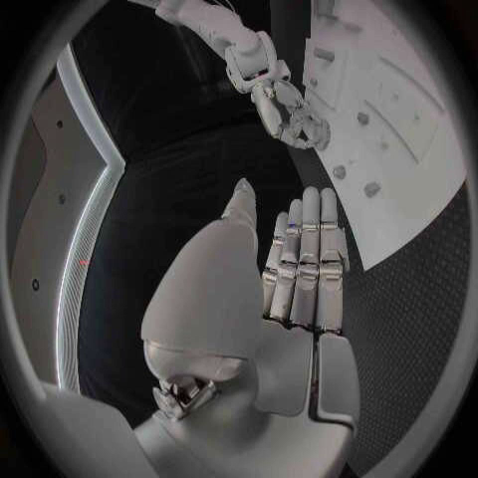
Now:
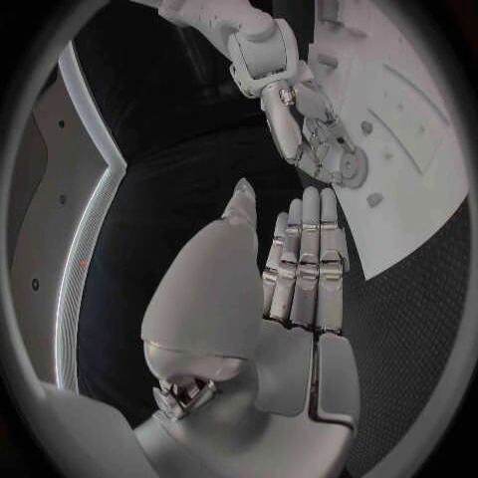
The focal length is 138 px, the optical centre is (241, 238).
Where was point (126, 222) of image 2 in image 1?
[126, 221]
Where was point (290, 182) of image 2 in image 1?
[289, 180]
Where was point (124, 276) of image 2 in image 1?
[124, 274]
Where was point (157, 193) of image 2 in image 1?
[156, 191]
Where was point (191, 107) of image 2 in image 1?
[189, 104]
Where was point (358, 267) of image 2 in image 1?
[356, 257]
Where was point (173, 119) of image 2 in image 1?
[171, 117]
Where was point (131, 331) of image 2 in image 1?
[132, 330]
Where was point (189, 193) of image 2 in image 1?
[188, 190]
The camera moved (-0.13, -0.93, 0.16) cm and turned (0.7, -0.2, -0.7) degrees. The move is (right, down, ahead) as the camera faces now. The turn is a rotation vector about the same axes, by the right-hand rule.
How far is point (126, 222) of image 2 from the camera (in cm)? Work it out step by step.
In image 1: (126, 221)
Lens distortion: too large to triangulate
Depth by eye ≈ 95.7 cm
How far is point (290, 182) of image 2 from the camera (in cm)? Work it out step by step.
In image 1: (289, 180)
Lens distortion: too large to triangulate
Depth by eye ≈ 89.0 cm
